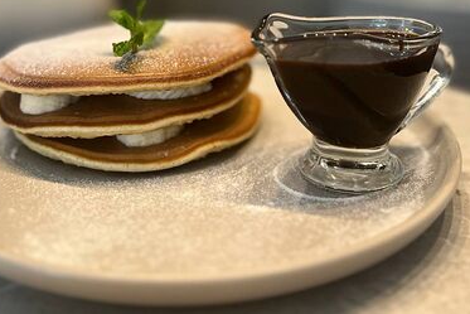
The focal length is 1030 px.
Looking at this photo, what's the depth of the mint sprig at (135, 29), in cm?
Approx. 49 cm
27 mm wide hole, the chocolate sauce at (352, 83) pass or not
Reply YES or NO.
NO
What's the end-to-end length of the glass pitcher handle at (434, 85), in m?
Approx. 0.04 m
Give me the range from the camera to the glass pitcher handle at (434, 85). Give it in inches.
Approx. 19 in
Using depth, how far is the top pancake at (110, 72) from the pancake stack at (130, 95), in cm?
Approx. 2 cm
